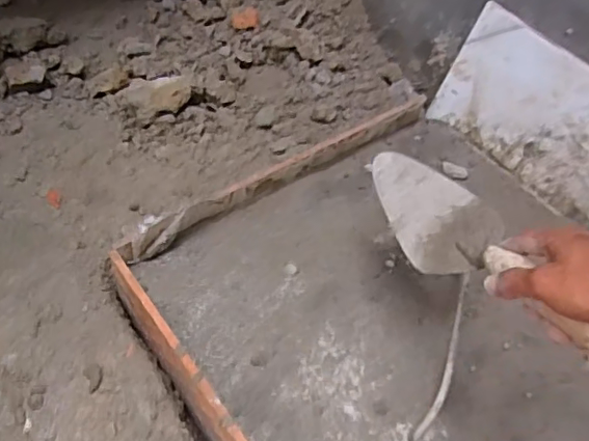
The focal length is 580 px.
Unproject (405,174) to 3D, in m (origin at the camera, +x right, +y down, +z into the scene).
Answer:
(0.113, -0.047, 0.640)

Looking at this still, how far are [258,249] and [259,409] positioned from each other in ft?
0.678

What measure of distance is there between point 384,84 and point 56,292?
0.591 meters

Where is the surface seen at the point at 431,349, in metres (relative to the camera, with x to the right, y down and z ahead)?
(0.143, 0.139, 0.649)

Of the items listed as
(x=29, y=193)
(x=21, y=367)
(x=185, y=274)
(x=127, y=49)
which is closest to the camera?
(x=21, y=367)

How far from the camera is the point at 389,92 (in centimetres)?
91.7

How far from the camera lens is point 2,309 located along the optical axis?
0.620 m

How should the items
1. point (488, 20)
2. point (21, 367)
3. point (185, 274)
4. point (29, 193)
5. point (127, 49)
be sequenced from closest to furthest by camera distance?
point (21, 367) < point (185, 274) < point (29, 193) < point (488, 20) < point (127, 49)

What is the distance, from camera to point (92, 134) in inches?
32.28

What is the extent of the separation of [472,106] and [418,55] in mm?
128

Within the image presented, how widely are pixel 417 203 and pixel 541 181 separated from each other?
0.935 feet

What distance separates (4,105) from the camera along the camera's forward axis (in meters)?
0.823

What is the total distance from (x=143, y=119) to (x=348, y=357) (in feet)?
1.487

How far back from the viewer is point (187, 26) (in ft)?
3.290

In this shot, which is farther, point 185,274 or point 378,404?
point 185,274

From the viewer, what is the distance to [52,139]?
0.802 meters

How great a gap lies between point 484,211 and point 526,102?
28.0 centimetres

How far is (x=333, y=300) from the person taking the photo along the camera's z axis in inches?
26.27

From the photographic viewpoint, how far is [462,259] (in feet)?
1.888

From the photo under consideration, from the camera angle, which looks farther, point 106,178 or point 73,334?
point 106,178

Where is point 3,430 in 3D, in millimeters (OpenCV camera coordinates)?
(-294, 213, 540)

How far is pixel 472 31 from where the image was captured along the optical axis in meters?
0.827

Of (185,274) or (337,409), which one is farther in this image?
(185,274)
